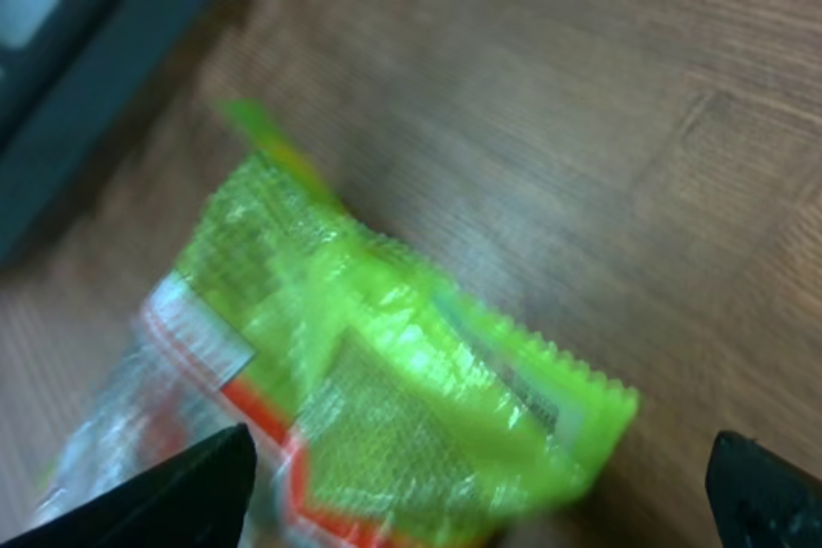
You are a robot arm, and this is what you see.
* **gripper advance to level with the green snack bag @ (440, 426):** 1.3 centimetres
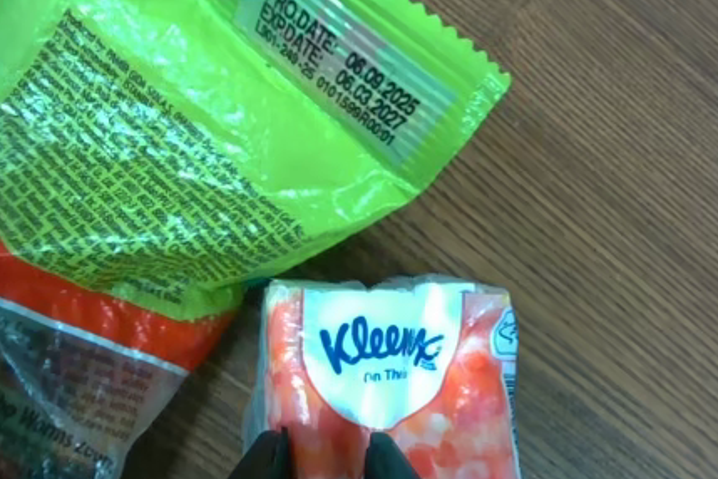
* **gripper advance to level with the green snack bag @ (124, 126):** 2.6 centimetres
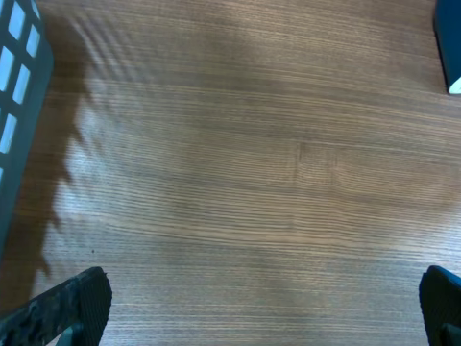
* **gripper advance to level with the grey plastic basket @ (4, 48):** 13.6 centimetres
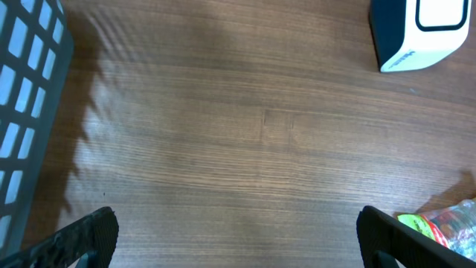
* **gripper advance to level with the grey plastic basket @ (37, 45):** 13.8 centimetres
